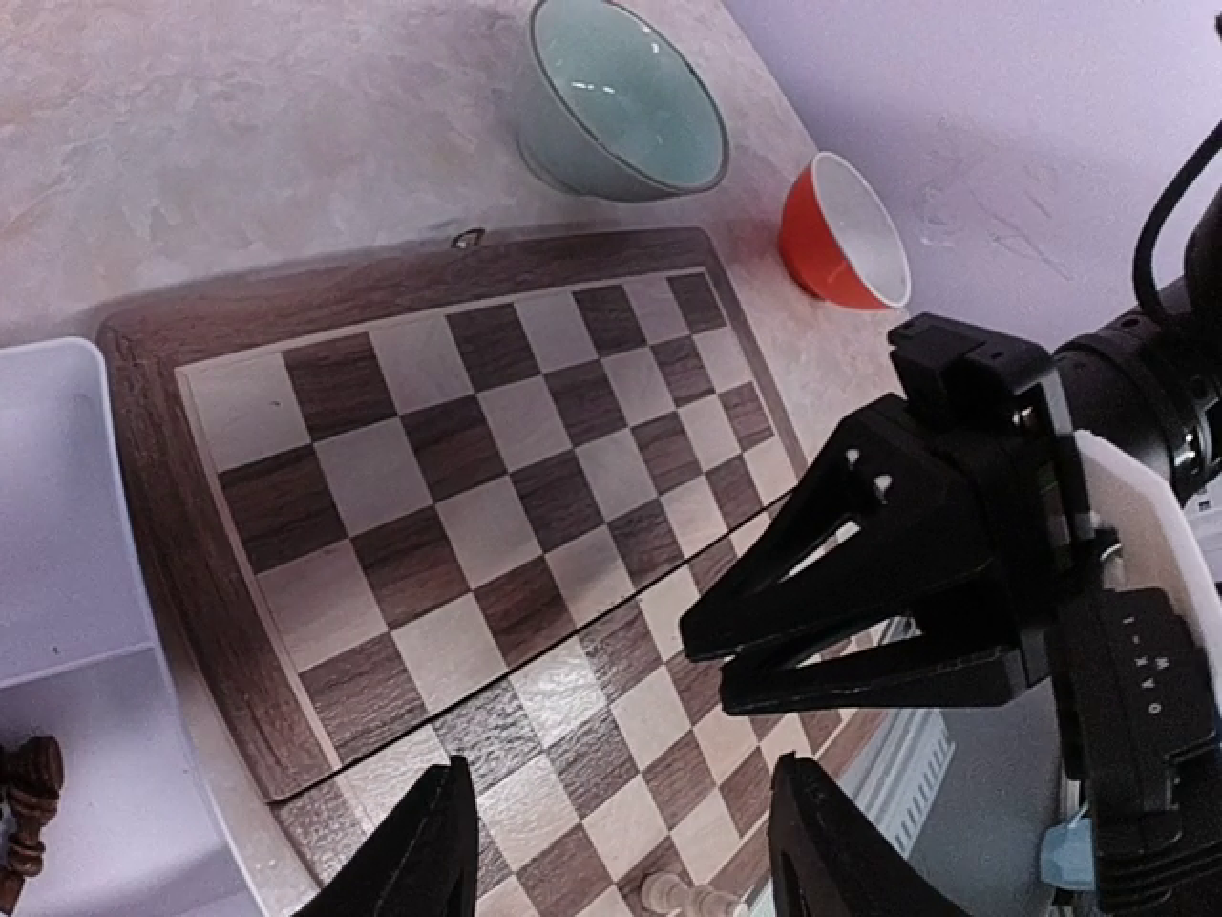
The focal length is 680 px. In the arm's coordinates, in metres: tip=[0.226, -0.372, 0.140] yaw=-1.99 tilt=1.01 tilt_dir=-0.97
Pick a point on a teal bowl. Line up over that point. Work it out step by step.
Teal bowl: at (621, 106)
Spot straight below the gripper: (379, 744)
Offset right in the picture ≈ 0.087 m
Offset up in the picture ≈ 0.297 m
Picture right, in the arm's axes = (cos(yaw), sin(yaw)) = (cos(-1.99), sin(-1.99)) = (-0.407, -0.913)
Picture up, in the arm's axes = (-sin(yaw), cos(yaw)) = (0.913, -0.407)
Move = offset right * picture right + offset up * picture up = 0.087 * (-0.407, -0.913) + 0.297 * (0.913, -0.407) = (0.236, -0.200) m
Target = tip + move = (0.226, -0.372) + (0.236, -0.200) = (0.462, -0.572) m
Length of the move = sqrt(0.236^2 + (-0.200)^2) = 0.309 m
Already lined up (within 0.02 m)? 0.309 >= 0.02, so no
